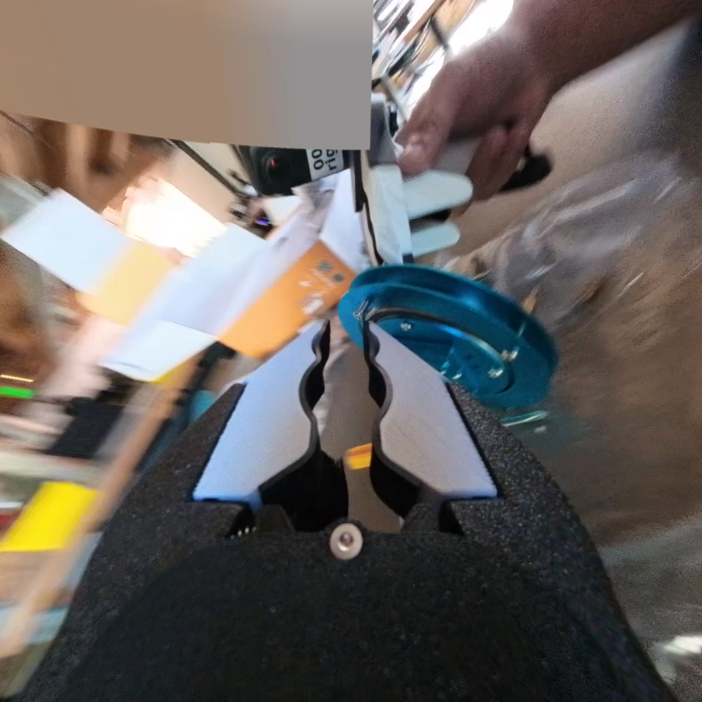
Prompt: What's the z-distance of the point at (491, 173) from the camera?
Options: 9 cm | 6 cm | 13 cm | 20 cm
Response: 20 cm

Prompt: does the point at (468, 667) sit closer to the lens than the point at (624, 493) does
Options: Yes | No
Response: Yes

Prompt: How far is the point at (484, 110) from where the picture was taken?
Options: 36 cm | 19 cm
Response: 19 cm

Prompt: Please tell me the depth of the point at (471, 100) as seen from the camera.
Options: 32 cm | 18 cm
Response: 18 cm

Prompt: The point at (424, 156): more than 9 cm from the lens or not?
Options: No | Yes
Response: Yes

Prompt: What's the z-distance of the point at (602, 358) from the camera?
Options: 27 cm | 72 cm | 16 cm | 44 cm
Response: 16 cm

